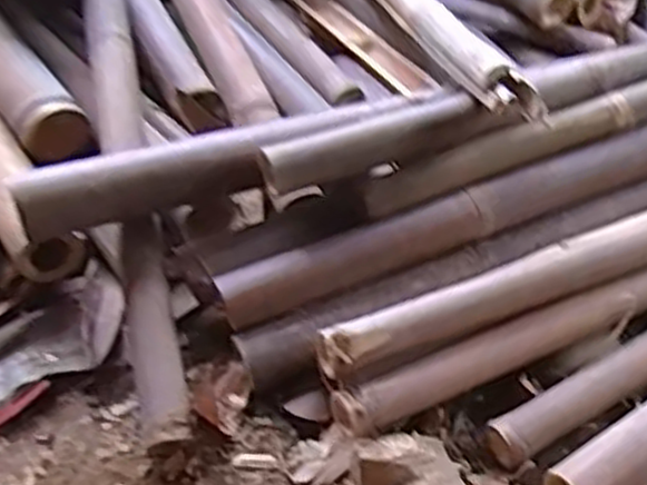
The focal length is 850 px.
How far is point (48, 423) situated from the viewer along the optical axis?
0.955 metres

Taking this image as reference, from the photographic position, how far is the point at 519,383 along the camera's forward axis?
0.940 meters

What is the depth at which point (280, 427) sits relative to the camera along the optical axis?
3.065ft

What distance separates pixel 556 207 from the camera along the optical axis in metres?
1.076

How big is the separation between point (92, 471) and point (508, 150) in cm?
59.4

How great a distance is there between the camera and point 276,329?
3.160ft

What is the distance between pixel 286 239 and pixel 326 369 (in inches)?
7.87

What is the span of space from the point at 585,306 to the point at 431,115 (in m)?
0.298

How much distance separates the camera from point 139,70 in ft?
3.921

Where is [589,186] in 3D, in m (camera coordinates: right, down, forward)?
(0.351, -0.074, 1.085)

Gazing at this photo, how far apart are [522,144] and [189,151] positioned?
15.41 inches

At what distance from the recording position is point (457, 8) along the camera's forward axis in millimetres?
1415

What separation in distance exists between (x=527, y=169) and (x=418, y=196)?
153 millimetres

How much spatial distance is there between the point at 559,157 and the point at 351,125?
26.9 cm

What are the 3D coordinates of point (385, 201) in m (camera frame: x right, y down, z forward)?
(0.077, -0.046, 1.008)

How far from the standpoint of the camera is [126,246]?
1.005 m

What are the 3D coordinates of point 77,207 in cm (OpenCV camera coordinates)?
(-25.3, -3.3, 96.3)

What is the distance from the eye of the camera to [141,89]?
1.197 meters
